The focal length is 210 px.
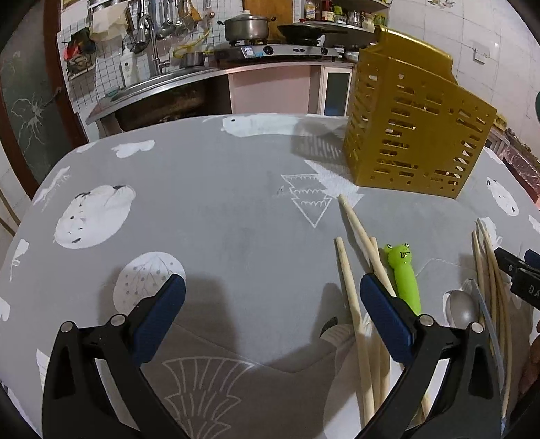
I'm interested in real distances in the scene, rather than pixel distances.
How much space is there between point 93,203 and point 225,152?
17.0cm

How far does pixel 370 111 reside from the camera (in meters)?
0.154

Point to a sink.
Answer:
(157, 83)

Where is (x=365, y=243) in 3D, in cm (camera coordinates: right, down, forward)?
(7.1, 1.8, 14.6)

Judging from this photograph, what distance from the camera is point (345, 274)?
0.442 feet

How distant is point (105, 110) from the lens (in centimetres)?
52.6

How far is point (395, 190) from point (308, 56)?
1192 mm

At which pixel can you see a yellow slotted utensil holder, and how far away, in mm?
(415, 124), 141 mm

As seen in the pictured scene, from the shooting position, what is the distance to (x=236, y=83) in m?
0.825

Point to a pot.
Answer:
[247,28]

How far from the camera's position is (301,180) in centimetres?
19.8

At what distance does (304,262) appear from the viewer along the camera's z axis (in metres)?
0.143

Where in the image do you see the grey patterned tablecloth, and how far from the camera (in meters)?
[220, 211], 0.174 meters

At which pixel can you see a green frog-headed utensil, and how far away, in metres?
(403,276), 0.124 metres

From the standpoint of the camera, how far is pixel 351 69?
109.7 cm

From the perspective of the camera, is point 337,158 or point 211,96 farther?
point 211,96

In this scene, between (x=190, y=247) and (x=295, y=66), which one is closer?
(x=190, y=247)

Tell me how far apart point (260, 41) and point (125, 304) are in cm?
127.2

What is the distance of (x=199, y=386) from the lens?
0.088m

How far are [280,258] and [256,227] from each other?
0.107 ft

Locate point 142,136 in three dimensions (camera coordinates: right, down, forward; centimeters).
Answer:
(-20.3, -13.1, 27.7)

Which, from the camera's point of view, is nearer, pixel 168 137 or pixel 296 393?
pixel 296 393

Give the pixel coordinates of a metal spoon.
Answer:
(460,307)
